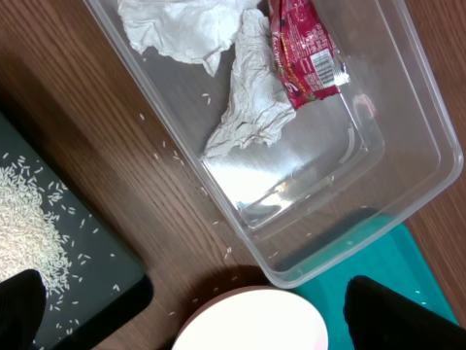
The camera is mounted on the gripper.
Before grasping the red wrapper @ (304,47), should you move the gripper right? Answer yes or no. Yes
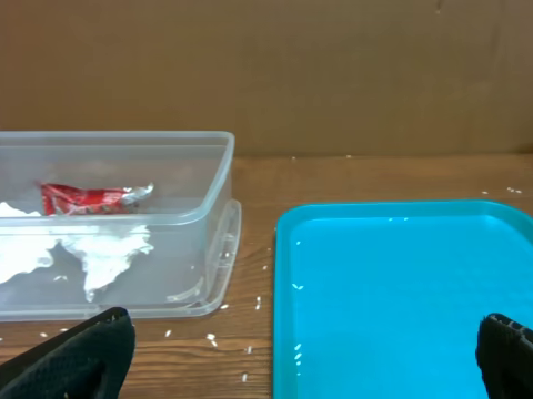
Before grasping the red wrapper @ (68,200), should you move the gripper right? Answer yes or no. No
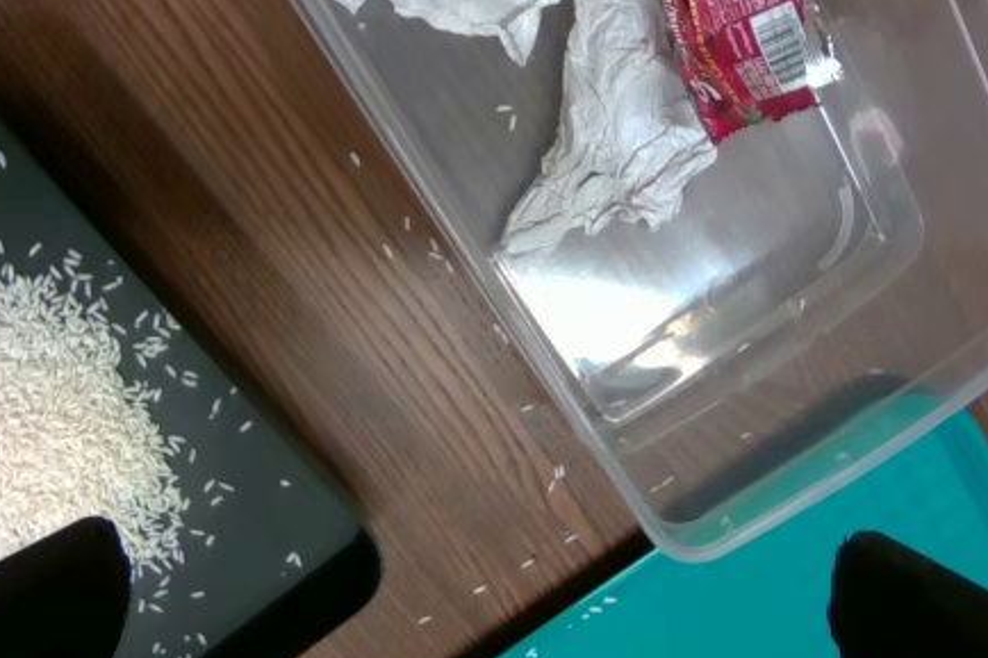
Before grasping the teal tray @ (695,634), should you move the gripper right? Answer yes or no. Yes
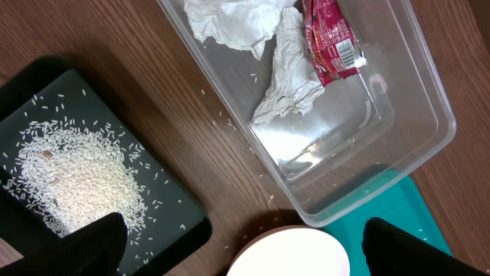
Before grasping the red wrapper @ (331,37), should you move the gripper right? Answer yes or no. Yes
